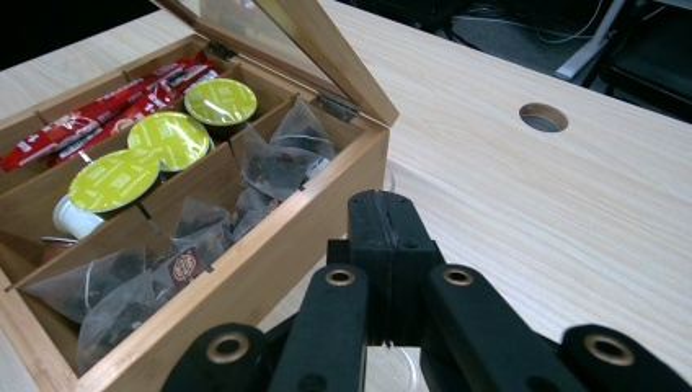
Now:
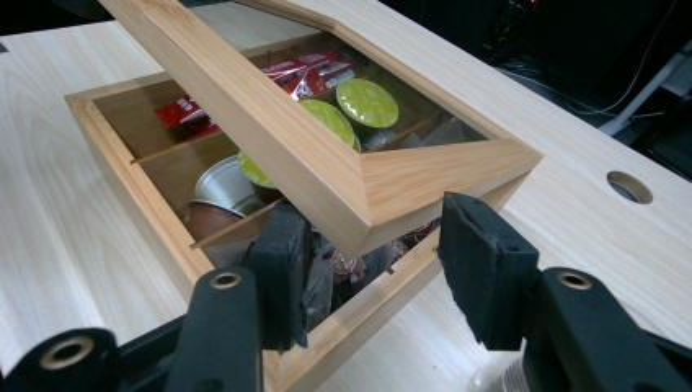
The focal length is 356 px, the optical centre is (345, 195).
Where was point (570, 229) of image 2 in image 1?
[473, 176]
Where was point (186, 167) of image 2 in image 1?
[36, 206]
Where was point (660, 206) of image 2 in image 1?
[575, 130]
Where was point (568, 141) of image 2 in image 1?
[480, 83]
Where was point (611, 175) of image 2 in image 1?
[525, 109]
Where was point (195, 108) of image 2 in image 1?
[35, 148]
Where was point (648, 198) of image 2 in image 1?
[565, 124]
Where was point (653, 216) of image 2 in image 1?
[567, 142]
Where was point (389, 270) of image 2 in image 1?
[208, 269]
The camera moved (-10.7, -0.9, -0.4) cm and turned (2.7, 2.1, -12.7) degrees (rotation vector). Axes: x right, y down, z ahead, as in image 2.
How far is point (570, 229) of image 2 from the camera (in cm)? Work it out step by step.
Match in image 1: (473, 176)
Lens distortion: small
Without the rotation = (473, 176) rotated by (-2.7, -2.1, 12.7) degrees = (458, 220)
Disparity in x = 458 - 570 = -112 px
Pixels from centre = 458 - 345 = 113 px
Depth = (focal length * move right - pixels from centre * move ahead) / disparity = (356 * (-10.7) - 113 * (-0.4)) / (-112) = (-3809.2 - (-45.2)) / (-112) = -3764 / (-112) = 33.6 cm
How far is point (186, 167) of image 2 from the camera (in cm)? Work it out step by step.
Match in image 1: (36, 206)
Lens distortion: small
Without the rotation = (36, 206) rotated by (-2.7, -2.1, 12.7) degrees = (17, 151)
Disparity in x = 17 - 186 = -169 px
Pixels from centre = 17 - 345 = -328 px
Depth = (focal length * move right - pixels from centre * move ahead) / disparity = (356 * (-10.7) - (-328) * (-0.4)) / (-169) = (-3809.2 - 131.2) / (-169) = -3940.4 / (-169) = 23.3 cm
